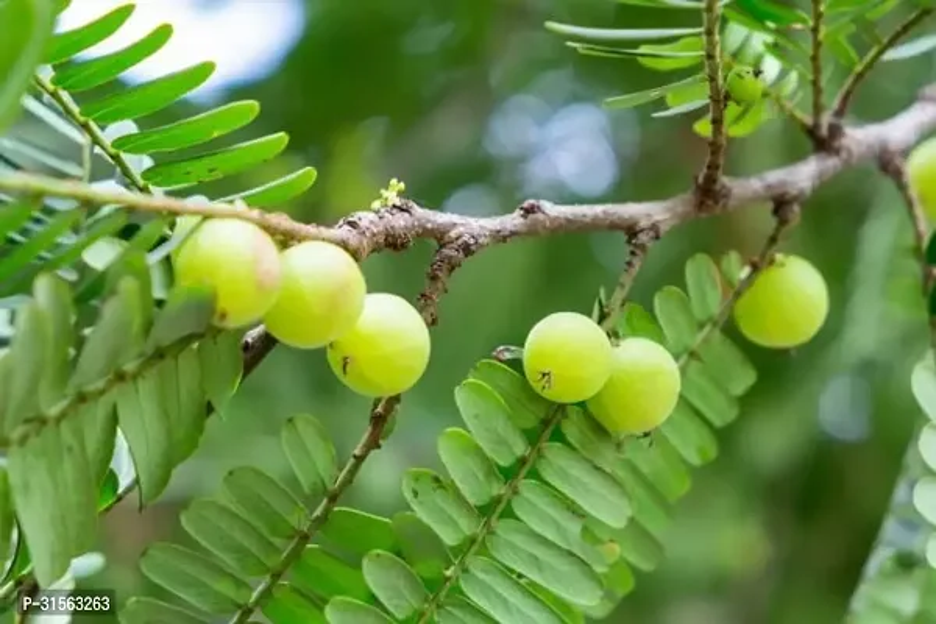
width of the pale yellow amla fruit @ (231,269): 22 millimeters
camera proximity the small twig @ (754,270) vs the pale yellow amla fruit @ (231,269): the pale yellow amla fruit
the small twig @ (754,270) measured length: 56 millimeters
the green leaf @ (620,33) real-world length: 39 millimeters
